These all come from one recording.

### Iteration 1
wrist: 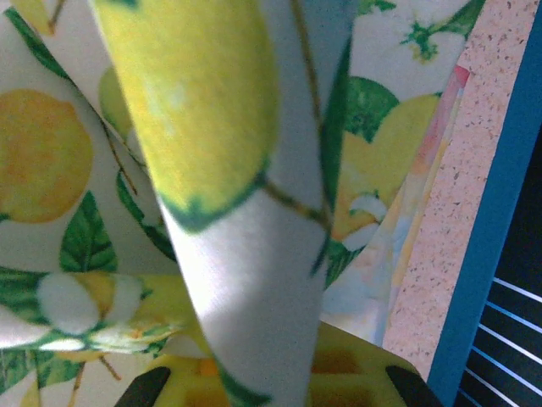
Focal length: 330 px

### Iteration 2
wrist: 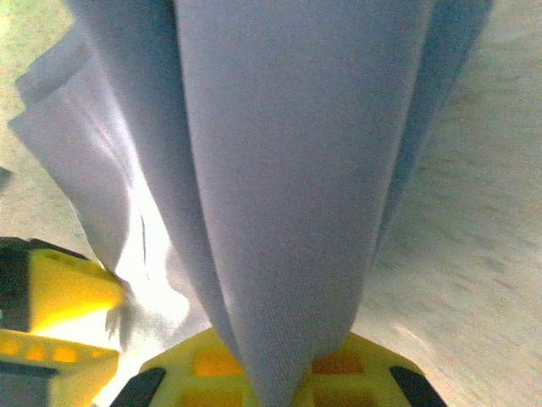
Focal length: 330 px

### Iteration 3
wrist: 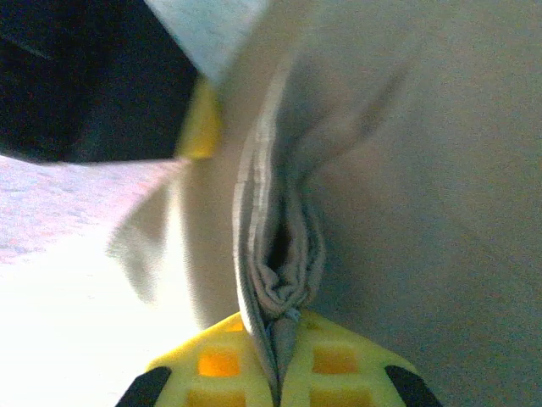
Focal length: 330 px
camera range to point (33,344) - 20.9cm
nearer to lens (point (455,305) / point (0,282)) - point (455,305)
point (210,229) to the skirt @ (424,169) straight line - 10.0cm
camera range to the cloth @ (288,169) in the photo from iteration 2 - 5.8cm
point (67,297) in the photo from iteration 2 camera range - 22.2cm
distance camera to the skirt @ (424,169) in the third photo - 13.0cm
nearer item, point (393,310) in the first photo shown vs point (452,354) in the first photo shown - point (393,310) in the first photo shown
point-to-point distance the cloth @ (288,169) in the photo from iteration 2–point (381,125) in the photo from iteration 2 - 1.8cm
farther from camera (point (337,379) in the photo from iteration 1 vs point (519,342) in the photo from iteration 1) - point (519,342) in the photo from iteration 1
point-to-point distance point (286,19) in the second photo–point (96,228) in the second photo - 23.0cm
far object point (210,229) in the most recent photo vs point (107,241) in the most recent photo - point (107,241) in the most recent photo
